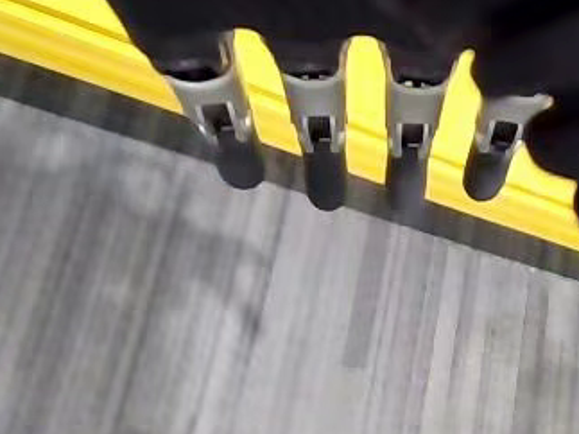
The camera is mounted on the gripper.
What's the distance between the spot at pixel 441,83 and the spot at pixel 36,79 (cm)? My estimate is 63.5 cm.
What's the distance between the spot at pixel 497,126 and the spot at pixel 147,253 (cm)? My estimate is 54.9 cm.
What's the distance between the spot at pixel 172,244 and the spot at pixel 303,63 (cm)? My estimate is 54.8 cm.
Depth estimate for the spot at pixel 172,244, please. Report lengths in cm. Looks like 65.8 cm.
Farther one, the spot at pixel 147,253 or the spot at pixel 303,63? The spot at pixel 147,253.
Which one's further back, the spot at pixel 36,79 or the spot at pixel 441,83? It's the spot at pixel 36,79.
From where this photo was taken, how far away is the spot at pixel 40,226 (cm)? It's 64.2 cm away.
